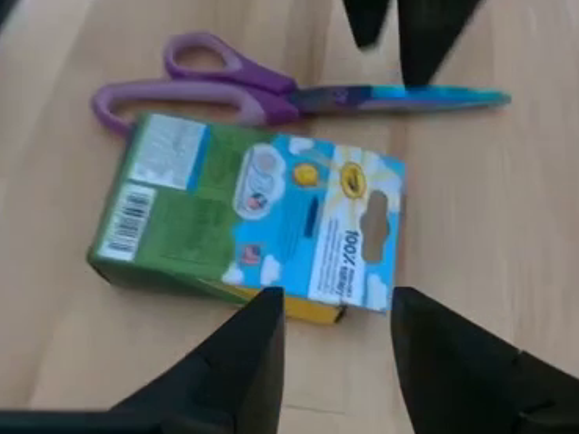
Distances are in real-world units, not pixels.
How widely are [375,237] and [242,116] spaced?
0.094 m

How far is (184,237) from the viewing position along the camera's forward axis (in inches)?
7.67

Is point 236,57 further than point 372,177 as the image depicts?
Yes

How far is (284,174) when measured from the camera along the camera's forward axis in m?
0.210

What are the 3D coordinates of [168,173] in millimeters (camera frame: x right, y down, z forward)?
(-49, -18, 207)

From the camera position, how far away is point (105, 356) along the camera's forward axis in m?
0.201

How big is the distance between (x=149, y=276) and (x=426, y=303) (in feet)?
0.422

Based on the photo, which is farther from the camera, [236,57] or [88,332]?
[236,57]

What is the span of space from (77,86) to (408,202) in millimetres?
181

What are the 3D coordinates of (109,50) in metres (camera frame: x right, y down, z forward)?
(-0.100, -0.092, 0.280)

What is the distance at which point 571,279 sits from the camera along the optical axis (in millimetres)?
221

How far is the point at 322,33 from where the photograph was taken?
290mm

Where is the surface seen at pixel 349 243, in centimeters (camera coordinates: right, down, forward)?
(2.3, 1.0, 19.8)

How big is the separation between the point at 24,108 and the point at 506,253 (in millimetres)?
246

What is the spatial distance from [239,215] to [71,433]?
166 millimetres

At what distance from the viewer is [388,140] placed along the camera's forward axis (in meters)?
0.255

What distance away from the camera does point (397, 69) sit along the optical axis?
0.912ft

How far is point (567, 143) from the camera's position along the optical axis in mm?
257

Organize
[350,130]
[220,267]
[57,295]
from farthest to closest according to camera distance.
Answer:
[350,130] → [57,295] → [220,267]

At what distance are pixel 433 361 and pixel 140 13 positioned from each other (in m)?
0.278

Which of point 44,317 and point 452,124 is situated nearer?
point 44,317

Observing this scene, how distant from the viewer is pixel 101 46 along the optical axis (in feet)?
0.923

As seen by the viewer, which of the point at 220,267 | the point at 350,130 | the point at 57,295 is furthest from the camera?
the point at 350,130
